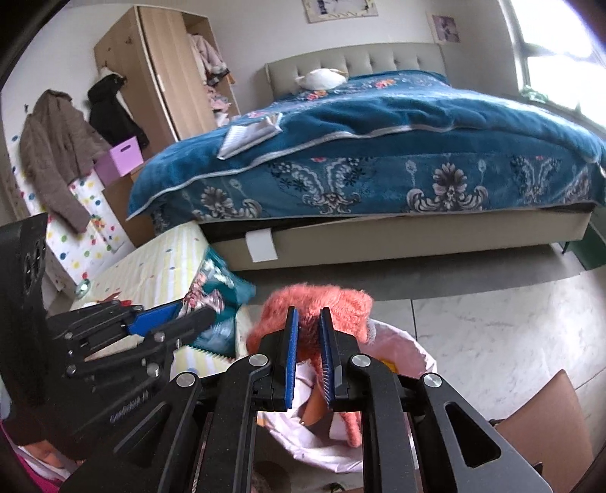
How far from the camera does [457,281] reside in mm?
696

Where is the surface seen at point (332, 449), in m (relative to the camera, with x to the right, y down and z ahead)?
(0.045, 0.332, 0.303)

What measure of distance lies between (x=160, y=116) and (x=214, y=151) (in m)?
1.297

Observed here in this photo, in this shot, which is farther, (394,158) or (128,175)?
(128,175)

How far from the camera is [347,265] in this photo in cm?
89.0

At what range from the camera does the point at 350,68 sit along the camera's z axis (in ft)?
5.417

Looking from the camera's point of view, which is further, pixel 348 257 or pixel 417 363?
pixel 348 257

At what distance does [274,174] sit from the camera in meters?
0.515

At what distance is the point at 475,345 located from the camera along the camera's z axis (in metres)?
0.516

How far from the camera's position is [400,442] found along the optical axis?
0.135ft

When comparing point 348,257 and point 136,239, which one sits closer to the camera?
point 348,257

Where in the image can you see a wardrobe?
(163,72)

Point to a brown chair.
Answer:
(549, 429)

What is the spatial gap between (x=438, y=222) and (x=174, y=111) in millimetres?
1799

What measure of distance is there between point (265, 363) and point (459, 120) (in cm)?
54.4

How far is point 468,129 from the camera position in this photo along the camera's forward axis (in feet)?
1.173

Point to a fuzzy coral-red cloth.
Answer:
[314, 307]

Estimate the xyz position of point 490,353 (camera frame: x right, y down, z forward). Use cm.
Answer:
(53.4, 27.6, 47.8)

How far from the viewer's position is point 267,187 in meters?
0.542

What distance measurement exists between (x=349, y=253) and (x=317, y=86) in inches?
65.92
